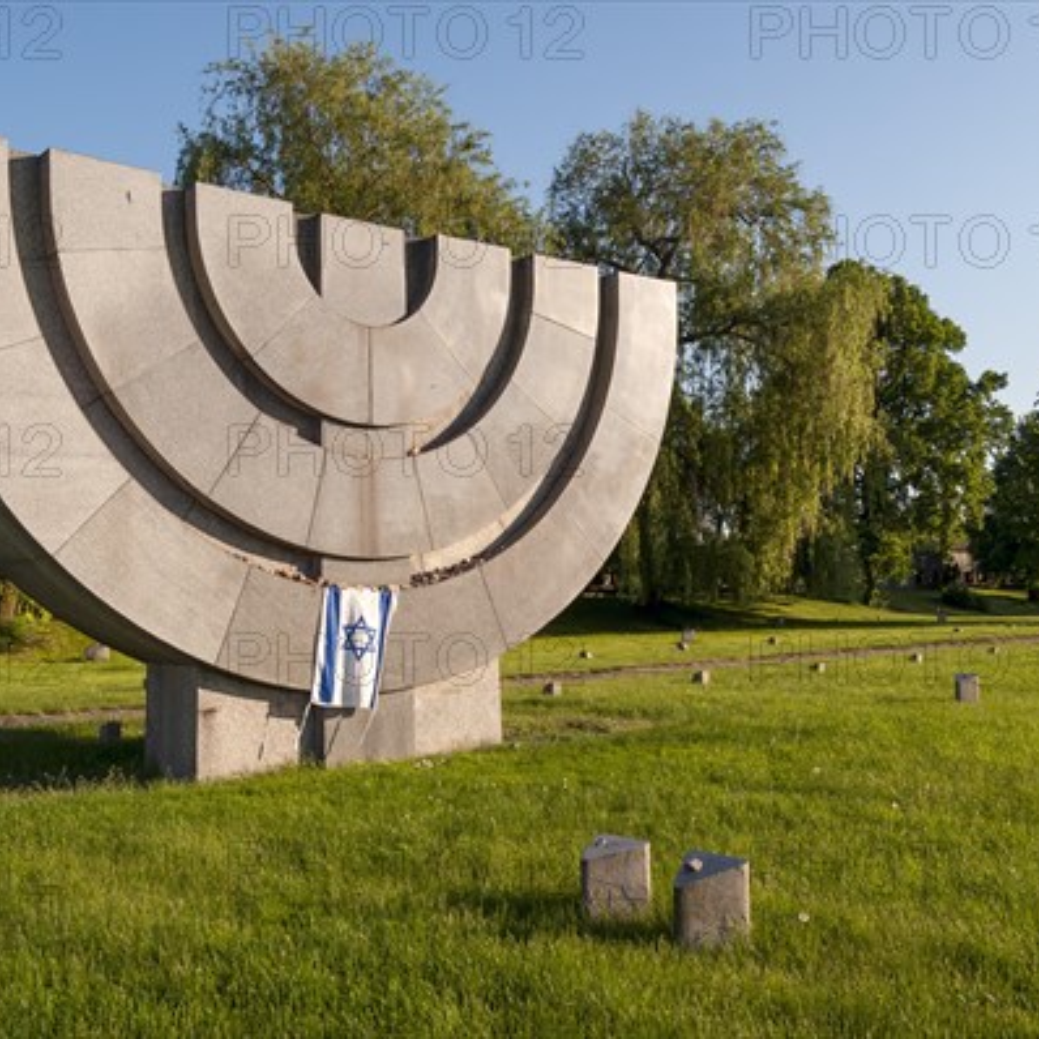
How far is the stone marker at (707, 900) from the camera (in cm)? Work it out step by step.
Edge pixels: (711, 852), (711, 948)
Actual span parallel to the image plane ≈ 36.9 cm
Span in the image = 948 - 852 = 96 px
Focal length ≈ 1170 px
Distance = focal length × actual span / span in the image = 1170 × 36.9 / 96 = 449.7 cm
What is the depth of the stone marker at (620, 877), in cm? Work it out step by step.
Edge pixels: (615, 835), (616, 920)
Actual span parallel to the image plane ≈ 34.9 cm
Span in the image = √((616 - 615)² + (920 - 835)²) = 85 px
Distance = focal length × actual span / span in the image = 1170 × 34.9 / 85 = 480.4 cm
